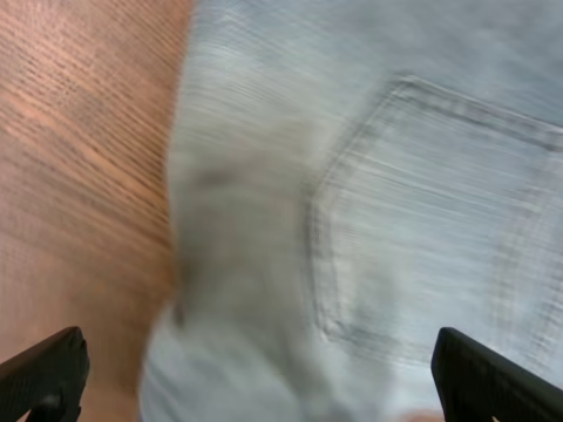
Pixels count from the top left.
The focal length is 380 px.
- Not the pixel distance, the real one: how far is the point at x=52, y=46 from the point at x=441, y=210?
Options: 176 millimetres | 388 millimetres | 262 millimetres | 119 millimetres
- 176 millimetres
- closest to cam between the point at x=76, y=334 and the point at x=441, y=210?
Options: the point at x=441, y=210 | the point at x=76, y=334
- the point at x=76, y=334
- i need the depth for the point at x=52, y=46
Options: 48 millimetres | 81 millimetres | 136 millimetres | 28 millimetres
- 136 millimetres
